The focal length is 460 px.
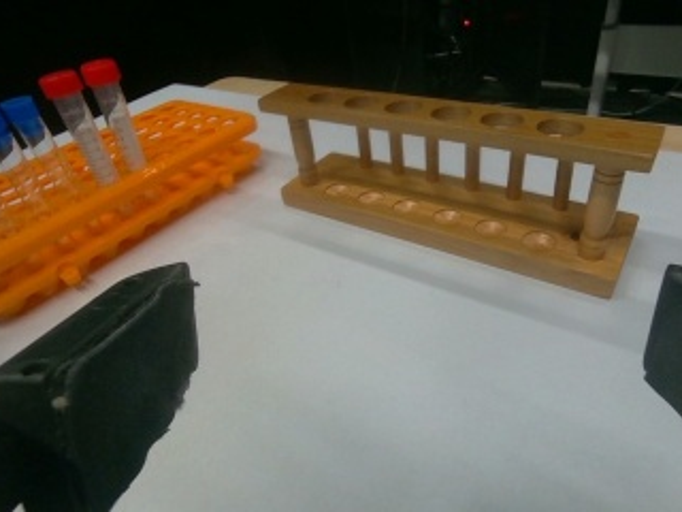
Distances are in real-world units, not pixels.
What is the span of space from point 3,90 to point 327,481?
3.792 feet

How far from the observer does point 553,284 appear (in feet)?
0.843

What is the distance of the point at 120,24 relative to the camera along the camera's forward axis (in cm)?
122.8

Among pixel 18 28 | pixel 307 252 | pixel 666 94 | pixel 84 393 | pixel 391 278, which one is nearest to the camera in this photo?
pixel 84 393

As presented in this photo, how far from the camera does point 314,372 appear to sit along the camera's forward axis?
237 millimetres

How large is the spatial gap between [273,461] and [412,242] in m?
0.163

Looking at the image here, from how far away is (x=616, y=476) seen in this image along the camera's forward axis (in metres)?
0.172

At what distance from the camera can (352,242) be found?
31.9 cm

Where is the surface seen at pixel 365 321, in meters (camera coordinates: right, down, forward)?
(0.014, 0.036, 0.259)

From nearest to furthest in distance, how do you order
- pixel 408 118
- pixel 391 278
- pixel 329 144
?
pixel 408 118
pixel 391 278
pixel 329 144

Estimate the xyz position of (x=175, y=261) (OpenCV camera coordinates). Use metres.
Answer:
(-0.115, 0.004, 0.333)

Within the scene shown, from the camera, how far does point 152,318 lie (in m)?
0.075

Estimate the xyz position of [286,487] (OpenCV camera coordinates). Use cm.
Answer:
(-2.2, 9.6, 19.3)

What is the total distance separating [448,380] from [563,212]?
0.141 metres

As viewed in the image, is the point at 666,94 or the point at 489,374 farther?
the point at 666,94

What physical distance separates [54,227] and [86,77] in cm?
9.7

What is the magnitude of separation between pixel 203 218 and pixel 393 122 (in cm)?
18.3

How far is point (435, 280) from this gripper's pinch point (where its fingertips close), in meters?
0.169

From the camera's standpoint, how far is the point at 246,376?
0.795ft

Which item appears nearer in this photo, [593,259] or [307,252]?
[593,259]

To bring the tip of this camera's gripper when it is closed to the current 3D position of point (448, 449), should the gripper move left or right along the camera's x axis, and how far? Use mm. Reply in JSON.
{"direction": "right", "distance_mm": 29}

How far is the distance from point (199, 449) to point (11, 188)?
266mm

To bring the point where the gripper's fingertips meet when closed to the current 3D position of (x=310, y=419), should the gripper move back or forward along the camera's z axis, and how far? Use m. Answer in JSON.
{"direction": "forward", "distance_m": 0.104}

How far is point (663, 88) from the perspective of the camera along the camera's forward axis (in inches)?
70.51

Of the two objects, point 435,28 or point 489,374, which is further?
point 435,28

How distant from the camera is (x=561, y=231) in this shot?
0.270m

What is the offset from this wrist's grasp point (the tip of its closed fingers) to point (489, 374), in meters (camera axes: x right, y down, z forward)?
(0.055, 0.051, 0.107)
